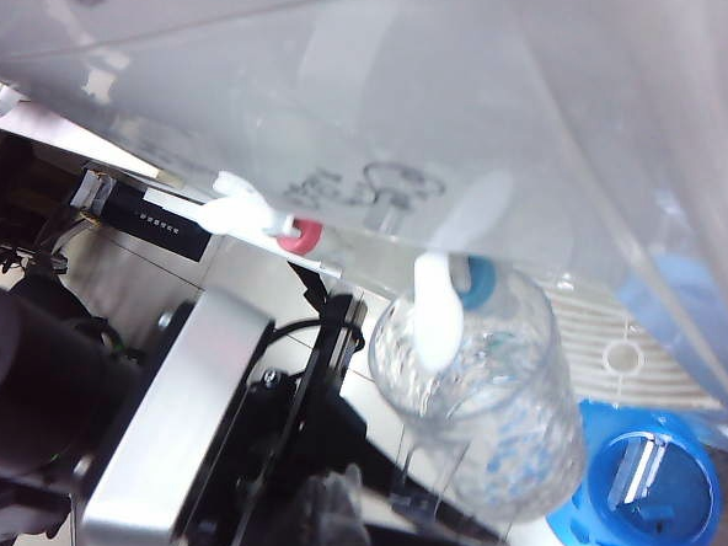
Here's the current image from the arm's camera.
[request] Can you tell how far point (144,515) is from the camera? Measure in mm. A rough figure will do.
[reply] 144
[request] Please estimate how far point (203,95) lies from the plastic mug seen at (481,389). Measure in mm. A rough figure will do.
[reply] 138
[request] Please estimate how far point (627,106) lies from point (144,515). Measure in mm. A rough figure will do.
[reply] 141
